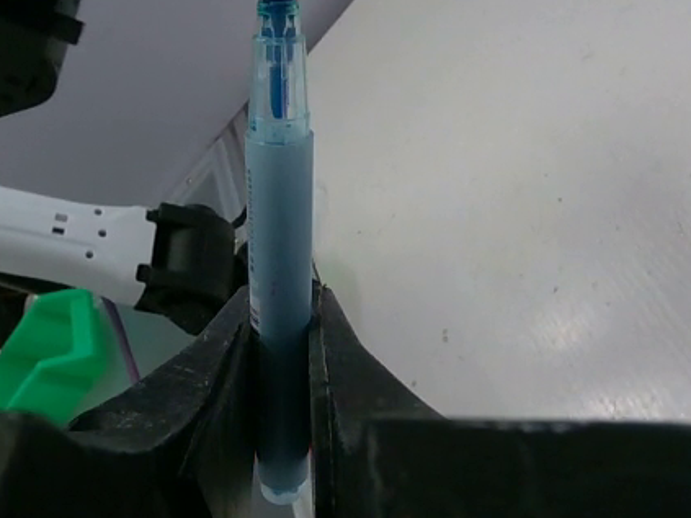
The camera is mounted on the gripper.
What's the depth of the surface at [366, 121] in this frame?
59.2 cm
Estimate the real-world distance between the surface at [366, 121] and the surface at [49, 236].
29.7 cm
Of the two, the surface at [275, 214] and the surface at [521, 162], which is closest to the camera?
the surface at [275, 214]
